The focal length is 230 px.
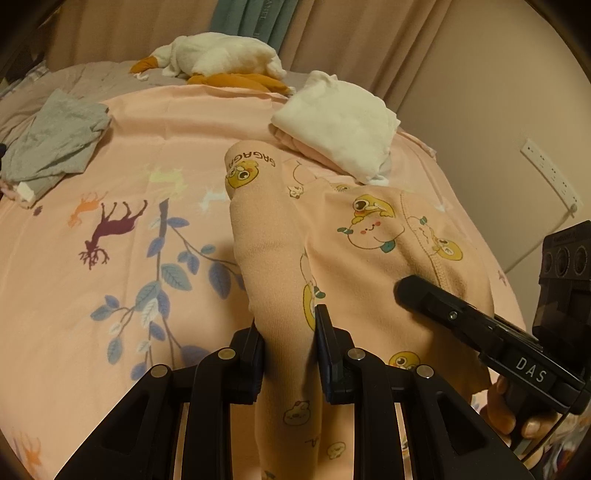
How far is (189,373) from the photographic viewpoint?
71 millimetres

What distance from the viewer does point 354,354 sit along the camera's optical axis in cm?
8.0

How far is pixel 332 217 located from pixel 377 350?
9.3cm

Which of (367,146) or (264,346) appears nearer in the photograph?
(264,346)

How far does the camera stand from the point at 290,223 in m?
0.122

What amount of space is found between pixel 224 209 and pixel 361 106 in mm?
397

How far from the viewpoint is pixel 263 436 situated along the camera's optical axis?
3.35 inches

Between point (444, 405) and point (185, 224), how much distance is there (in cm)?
31.7

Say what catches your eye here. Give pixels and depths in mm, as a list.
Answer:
- peach cartoon-print garment (332, 229): 152 mm

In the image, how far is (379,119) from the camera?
1.460ft

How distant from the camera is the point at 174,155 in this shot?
366 millimetres

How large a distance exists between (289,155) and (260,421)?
0.490 m

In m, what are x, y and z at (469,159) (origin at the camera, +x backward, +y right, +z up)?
(-0.891, 0.954, 0.509)

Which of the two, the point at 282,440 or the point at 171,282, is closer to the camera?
the point at 282,440

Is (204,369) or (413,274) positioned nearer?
(204,369)

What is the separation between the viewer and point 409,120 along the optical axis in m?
1.196

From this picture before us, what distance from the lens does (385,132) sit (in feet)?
1.473

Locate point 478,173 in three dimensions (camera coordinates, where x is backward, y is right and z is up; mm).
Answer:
(-861, 974, 421)
